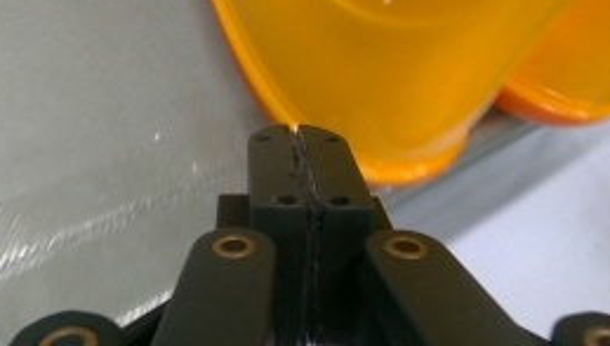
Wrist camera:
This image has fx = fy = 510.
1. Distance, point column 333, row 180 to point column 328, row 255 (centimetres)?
That's roughly 1.5 centimetres.
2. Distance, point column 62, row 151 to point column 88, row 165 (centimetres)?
That's roughly 0.7 centimetres.
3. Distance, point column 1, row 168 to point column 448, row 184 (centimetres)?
That's roughly 34.0 centimetres.
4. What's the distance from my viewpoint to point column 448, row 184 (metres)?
Its depth is about 0.404 metres.
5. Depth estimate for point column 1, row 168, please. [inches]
That's 4.7 inches.
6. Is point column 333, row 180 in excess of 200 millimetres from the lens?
no
